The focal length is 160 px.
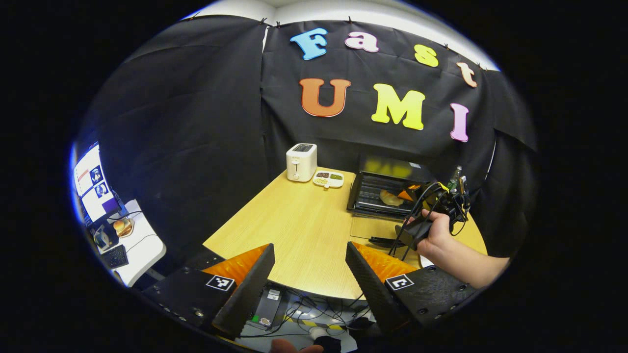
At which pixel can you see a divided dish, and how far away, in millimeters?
(328, 179), 736 millimeters

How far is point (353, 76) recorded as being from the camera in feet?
2.251

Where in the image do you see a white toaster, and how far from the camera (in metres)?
[301,162], 0.666 metres

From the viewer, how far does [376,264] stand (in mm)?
96

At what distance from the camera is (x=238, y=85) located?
59.1cm

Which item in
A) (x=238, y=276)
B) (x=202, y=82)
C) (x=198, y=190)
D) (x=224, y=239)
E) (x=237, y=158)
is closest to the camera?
(x=238, y=276)

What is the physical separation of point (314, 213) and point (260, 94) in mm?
820

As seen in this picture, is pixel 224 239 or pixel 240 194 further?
pixel 240 194

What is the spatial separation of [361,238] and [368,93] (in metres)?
0.832

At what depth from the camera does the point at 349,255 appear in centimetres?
13.2

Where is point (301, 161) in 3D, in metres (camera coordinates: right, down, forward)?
(-0.049, -0.094, 0.663)

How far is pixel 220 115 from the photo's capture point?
587 mm

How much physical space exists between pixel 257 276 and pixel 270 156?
3.196 feet

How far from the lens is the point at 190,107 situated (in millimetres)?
433

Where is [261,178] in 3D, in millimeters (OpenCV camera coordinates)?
(-337, -16, 986)

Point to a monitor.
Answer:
(93, 181)

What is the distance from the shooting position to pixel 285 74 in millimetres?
718

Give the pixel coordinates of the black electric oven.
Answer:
[387,189]

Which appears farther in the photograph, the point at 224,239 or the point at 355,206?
the point at 355,206

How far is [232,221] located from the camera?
0.435 m

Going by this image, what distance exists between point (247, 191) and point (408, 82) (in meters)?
1.253
